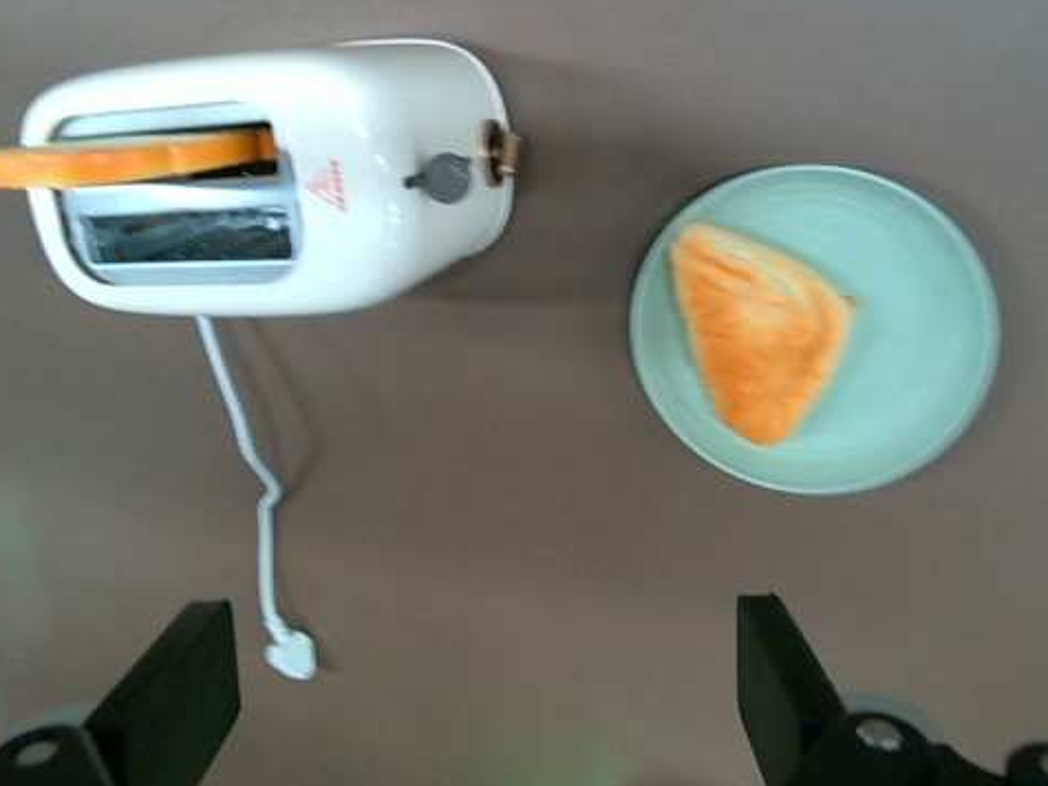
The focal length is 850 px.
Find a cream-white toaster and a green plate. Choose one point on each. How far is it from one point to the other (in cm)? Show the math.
Cream-white toaster: pixel (276, 173), depth ≈ 41.8 cm
Green plate: pixel (936, 365), depth ≈ 48.0 cm
Difference in the image plane ≈ 36.7 cm
Depth difference = 48.0 − 41.8 = 6.2 cm
Distance = √(difference in the image plane² + depth difference²) = √(36.7² + 6.2²) = 37.2 cm
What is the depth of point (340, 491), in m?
0.65
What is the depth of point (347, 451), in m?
0.63
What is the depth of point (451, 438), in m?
0.60
